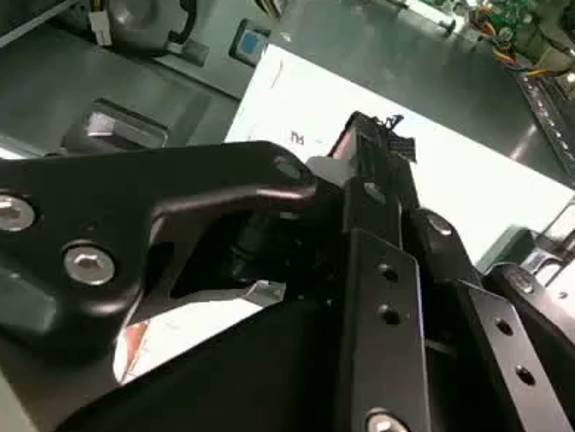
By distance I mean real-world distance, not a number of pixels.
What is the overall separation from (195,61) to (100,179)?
0.287m

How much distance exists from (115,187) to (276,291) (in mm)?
43

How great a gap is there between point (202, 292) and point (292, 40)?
0.130 meters

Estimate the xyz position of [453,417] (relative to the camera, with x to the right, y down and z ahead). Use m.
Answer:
(0.023, 0.028, 0.080)

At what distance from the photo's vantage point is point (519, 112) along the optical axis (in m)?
0.261

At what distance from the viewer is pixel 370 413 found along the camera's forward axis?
6.6 cm

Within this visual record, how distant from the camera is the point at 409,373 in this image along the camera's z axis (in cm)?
7.4

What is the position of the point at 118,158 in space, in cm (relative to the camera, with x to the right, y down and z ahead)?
(-2.7, -0.9, 9.5)

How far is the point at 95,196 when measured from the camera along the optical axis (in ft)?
0.279

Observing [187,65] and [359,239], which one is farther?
[187,65]

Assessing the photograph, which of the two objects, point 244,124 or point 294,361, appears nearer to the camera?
point 294,361

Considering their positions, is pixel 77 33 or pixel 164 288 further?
pixel 77 33

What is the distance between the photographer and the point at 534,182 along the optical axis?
0.213m

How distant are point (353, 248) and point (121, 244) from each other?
0.036 m

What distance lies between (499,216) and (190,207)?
16.2 cm

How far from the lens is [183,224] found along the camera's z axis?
95 millimetres

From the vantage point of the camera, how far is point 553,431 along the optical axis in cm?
7.3

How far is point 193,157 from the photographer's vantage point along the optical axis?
104mm

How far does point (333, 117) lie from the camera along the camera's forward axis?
0.686 ft

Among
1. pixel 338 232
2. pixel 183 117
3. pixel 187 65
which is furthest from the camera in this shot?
pixel 187 65

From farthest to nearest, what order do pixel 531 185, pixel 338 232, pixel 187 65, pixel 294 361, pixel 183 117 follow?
pixel 187 65
pixel 183 117
pixel 531 185
pixel 338 232
pixel 294 361

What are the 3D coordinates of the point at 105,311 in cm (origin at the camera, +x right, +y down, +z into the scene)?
(-2.1, 1.1, 7.1)
